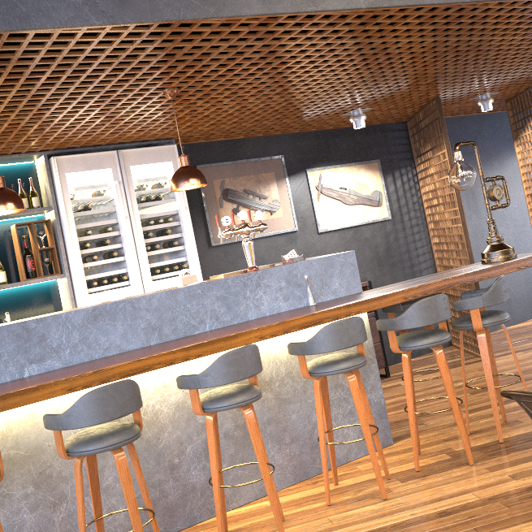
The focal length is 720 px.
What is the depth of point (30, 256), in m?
5.970
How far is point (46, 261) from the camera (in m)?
6.040
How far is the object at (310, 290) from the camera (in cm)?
485.4
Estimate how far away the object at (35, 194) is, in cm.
613.1
